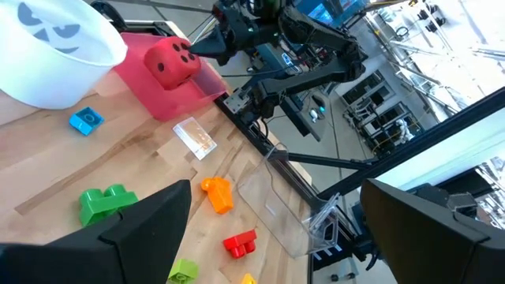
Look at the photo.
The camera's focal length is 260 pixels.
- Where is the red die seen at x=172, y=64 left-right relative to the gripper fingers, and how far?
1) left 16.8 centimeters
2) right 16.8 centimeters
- 1)
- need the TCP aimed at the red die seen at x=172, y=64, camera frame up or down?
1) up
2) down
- 1)
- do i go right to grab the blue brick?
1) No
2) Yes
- 1)
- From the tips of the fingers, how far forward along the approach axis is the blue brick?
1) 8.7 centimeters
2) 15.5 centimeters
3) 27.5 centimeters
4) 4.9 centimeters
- 3)
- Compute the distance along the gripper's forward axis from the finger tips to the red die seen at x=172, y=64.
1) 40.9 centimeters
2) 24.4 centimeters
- 1)
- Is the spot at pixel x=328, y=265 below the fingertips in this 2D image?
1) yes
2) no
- 1)
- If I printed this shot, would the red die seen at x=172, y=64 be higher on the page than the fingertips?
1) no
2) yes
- 2)
